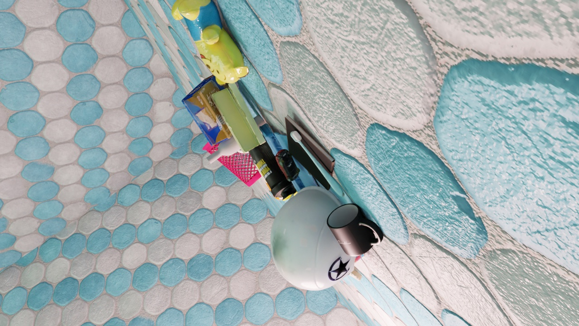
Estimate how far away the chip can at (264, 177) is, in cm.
148.2
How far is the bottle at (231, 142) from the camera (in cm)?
120.8
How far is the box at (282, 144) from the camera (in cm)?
115.3
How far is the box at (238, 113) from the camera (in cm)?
115.3
